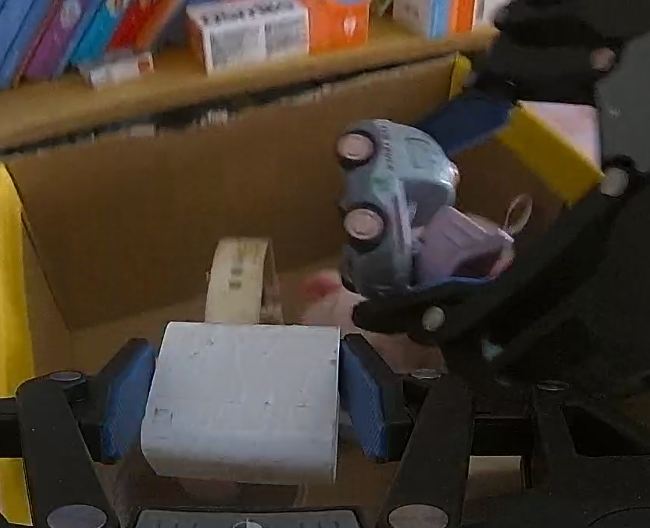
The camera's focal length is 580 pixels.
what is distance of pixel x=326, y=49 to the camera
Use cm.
46.0
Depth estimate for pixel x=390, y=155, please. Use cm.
18.6
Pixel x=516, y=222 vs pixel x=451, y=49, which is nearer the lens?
pixel x=516, y=222
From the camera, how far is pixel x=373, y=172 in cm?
18.3
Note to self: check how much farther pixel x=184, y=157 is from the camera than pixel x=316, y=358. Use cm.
11.0
